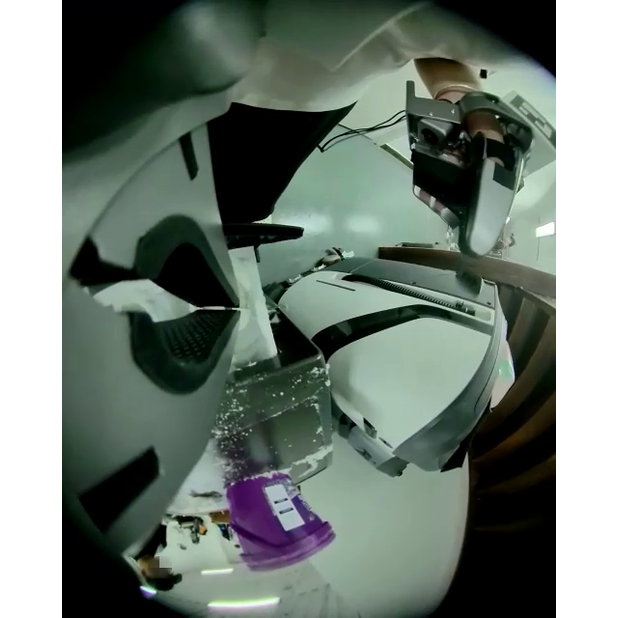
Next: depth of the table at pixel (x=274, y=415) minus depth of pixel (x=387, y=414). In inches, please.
Approx. -4.9 inches

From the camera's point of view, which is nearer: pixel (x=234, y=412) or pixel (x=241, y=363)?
Pixel (x=234, y=412)

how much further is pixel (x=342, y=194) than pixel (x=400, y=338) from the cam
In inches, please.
Approx. 28.3 inches

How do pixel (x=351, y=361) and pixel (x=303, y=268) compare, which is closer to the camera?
Pixel (x=351, y=361)

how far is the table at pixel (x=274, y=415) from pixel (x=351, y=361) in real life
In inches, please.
Approx. 10.4 inches

